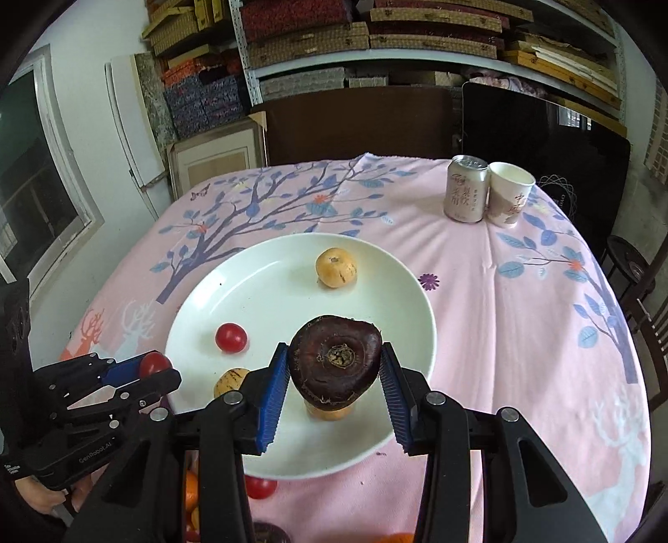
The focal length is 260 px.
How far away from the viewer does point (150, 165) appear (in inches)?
42.11

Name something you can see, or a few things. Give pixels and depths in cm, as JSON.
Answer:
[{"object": "plate", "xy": [365, 433], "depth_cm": 16.1}, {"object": "paper cup", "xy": [510, 193], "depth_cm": 27.9}, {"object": "dark purple fruit", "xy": [335, 359], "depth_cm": 10.9}, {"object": "drink can", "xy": [466, 188], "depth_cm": 30.5}]

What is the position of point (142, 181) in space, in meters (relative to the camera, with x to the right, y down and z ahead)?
(-1.082, -0.580, 1.049)

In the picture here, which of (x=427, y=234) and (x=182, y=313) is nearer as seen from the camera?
(x=182, y=313)

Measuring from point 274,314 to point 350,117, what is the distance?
1008mm

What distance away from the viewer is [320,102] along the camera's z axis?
91.2cm

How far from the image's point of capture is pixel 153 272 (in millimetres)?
361

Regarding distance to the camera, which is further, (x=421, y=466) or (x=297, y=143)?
(x=297, y=143)

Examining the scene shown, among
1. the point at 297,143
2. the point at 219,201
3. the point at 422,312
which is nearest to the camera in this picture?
the point at 422,312

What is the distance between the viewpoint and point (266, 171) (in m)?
0.567

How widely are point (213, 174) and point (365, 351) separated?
1358 mm

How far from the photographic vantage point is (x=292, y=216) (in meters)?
0.411

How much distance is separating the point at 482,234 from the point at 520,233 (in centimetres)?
6.7

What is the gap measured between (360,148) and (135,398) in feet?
3.776

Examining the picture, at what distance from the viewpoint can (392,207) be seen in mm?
387

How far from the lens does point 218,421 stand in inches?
2.47

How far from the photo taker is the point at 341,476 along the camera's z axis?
0.509ft

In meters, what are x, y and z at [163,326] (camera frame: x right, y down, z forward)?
(-0.228, 0.055, 0.280)
